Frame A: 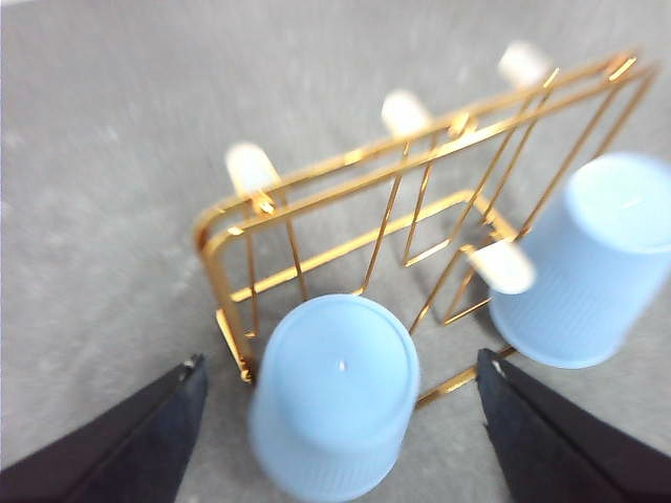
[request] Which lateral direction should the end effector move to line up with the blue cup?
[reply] right
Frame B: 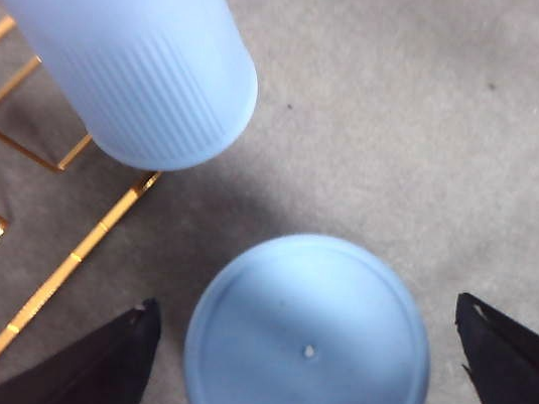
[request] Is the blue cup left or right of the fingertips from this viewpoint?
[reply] left
